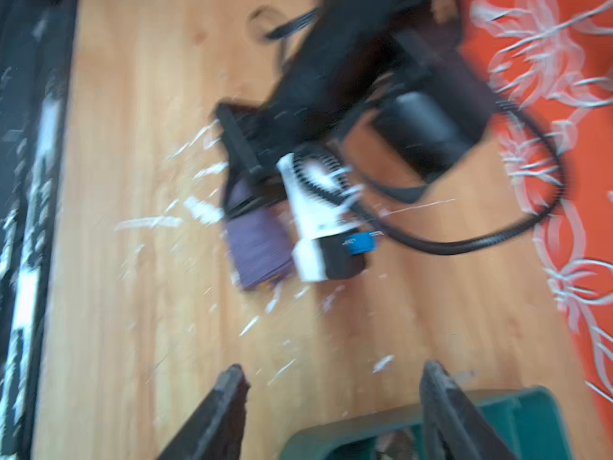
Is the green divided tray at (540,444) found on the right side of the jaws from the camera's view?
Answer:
Yes
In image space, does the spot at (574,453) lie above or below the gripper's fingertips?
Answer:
Below
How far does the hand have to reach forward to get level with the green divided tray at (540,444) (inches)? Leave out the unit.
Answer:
4.9
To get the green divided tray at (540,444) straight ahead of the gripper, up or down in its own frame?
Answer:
down
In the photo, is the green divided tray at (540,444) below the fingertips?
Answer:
Yes
